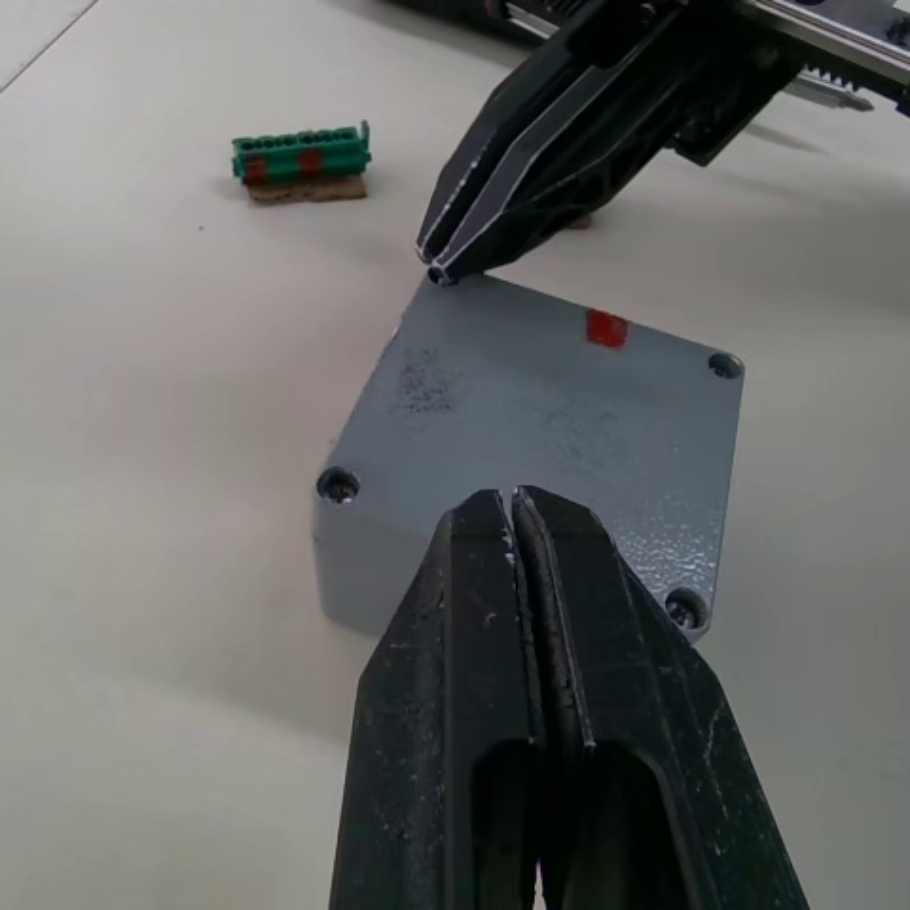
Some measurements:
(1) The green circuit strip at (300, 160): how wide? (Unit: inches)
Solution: I'd say 0.6 inches.
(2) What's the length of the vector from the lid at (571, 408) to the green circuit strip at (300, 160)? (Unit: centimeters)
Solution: That's roughly 14.9 centimeters.
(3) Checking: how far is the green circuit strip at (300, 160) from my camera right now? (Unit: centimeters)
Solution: Its depth is about 24.4 centimeters.
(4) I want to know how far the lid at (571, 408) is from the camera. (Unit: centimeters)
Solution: 14.7 centimeters from the camera.
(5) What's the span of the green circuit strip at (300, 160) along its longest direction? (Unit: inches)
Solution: around 1.8 inches
